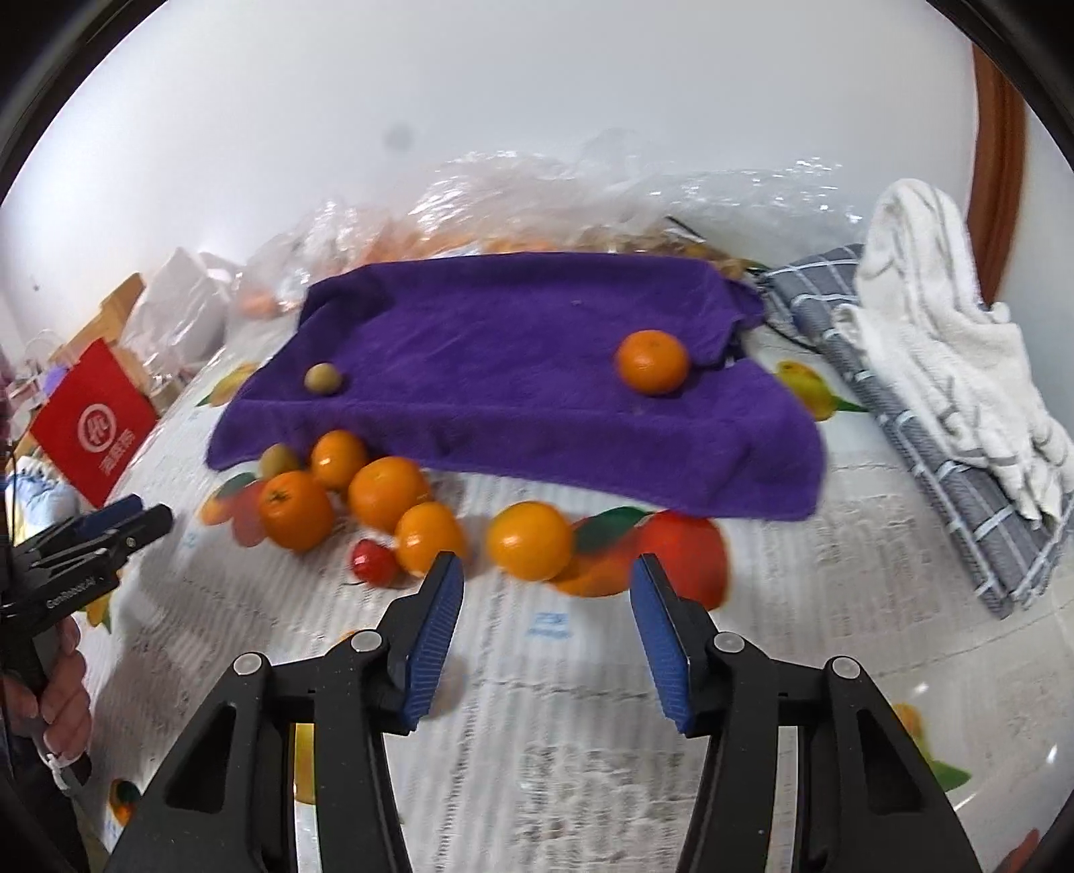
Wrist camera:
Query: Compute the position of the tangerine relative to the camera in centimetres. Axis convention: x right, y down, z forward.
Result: (6.0, -5.4, 22.1)
